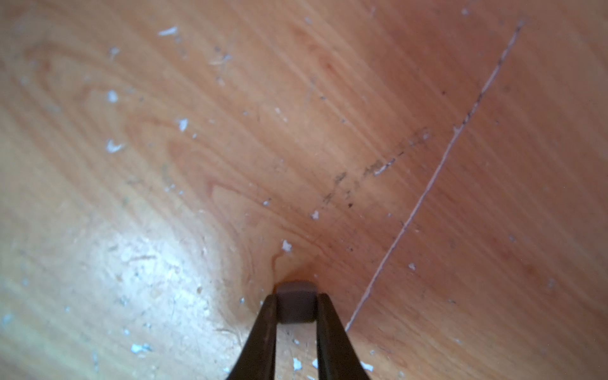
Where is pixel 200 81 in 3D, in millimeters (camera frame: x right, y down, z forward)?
(-39, -39, 86)

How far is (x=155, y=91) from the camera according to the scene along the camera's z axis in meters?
0.085

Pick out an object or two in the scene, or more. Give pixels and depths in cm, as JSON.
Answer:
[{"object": "small grey block", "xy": [296, 304], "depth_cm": 9.4}]

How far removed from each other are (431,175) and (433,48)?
2.10 inches

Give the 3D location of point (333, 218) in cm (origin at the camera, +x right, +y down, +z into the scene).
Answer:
(1.6, 1.4, 9.8)

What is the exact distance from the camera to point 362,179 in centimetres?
9.8

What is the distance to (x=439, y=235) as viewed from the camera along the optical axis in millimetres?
106

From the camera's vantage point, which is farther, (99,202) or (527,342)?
(527,342)

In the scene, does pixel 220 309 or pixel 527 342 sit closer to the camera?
pixel 220 309

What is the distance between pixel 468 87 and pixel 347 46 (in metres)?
0.060

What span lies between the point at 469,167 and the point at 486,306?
7.1 centimetres

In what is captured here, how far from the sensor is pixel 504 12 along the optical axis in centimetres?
9.8

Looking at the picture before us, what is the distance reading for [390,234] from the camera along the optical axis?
4.03 inches

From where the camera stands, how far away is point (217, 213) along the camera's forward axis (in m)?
0.092

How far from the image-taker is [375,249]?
102mm

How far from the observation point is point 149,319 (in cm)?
9.3

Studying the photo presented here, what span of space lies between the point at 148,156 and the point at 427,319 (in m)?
0.150
